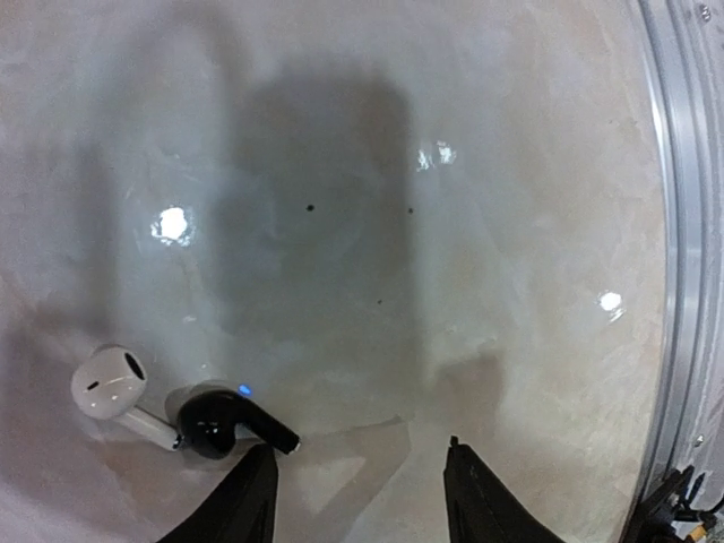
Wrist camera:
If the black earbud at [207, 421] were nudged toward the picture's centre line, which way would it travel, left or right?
right
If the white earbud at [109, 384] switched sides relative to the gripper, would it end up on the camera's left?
no
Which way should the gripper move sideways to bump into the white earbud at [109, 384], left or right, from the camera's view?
left
